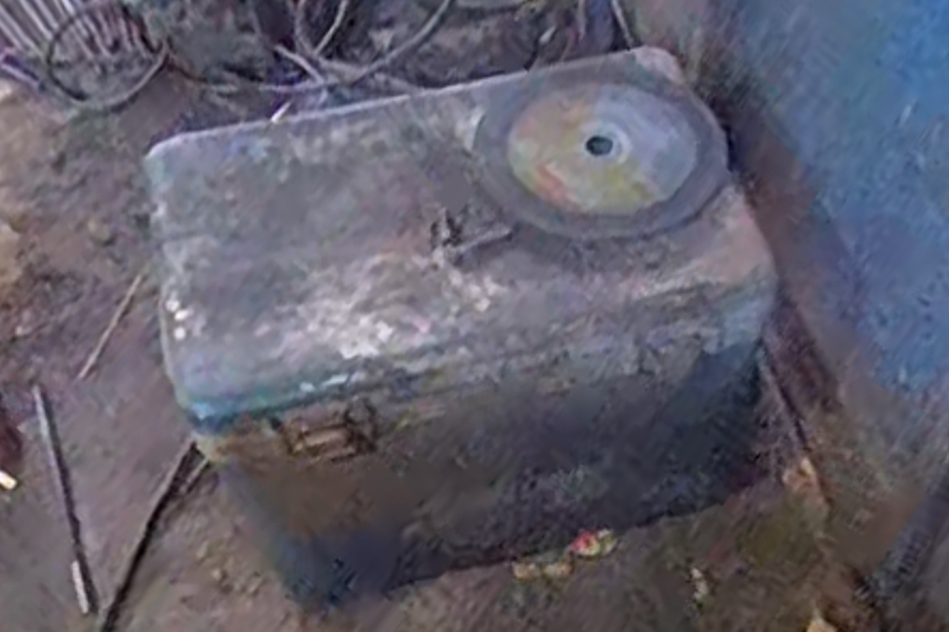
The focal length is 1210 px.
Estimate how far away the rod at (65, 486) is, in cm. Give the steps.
Opposite edges: (37, 383), (91, 616)
Actual span ≈ 26.0 cm
Apparent span = sqrt((91 - 37)^2 + (616 - 383)^2) = 239 px
Distance = focal length * actual span / apparent span = 1210 * 26.0 / 239 = 131.6 cm
